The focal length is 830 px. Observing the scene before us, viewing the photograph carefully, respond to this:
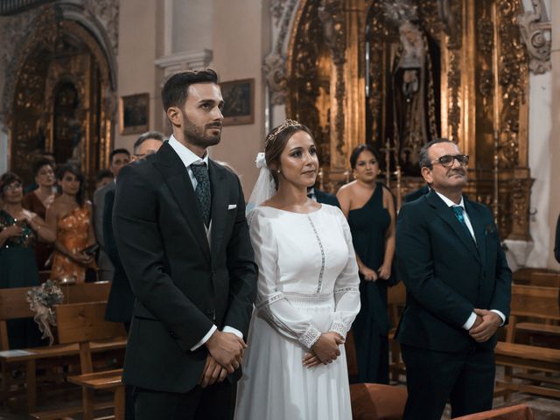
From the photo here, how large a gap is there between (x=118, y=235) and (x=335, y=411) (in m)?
1.18

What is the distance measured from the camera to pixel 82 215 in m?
7.71

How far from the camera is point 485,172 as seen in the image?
9.19 metres

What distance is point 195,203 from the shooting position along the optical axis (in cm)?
297

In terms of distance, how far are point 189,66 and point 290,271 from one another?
31.2 feet

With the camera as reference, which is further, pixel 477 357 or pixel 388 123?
pixel 388 123

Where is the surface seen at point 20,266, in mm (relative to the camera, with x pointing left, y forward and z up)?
(2279, 7266, -496)

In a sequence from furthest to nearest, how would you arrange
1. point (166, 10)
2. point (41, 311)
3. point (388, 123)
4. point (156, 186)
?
point (166, 10), point (388, 123), point (41, 311), point (156, 186)

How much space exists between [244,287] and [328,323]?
0.52m

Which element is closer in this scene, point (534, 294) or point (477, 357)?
point (477, 357)

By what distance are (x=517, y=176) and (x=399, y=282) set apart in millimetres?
2500

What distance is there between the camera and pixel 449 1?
371 inches

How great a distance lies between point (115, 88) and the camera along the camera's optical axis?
47.4 ft

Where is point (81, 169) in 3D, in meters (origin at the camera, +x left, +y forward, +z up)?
(3.72, 15.52, 0.76)

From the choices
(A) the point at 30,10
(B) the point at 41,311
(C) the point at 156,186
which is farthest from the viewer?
(A) the point at 30,10

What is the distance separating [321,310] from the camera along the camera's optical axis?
345 cm

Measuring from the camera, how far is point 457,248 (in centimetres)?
394

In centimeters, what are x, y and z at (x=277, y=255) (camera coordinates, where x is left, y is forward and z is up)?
(1, 341, -19)

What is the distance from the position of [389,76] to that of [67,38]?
7619 millimetres

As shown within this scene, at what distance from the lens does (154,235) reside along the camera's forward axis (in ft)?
9.55

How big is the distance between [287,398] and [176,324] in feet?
2.40

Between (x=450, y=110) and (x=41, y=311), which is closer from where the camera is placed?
(x=41, y=311)

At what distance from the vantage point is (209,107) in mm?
3027
